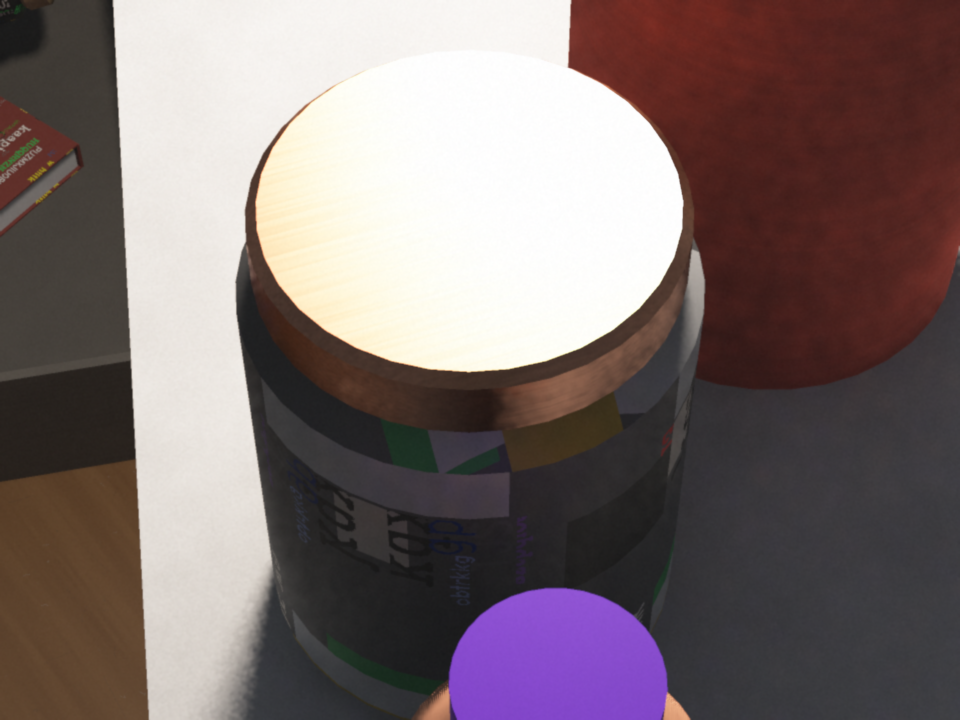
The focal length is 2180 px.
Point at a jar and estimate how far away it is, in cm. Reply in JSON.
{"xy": [465, 356], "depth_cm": 32.8}
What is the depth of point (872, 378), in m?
0.463
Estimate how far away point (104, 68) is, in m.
1.185
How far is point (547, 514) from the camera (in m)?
0.352
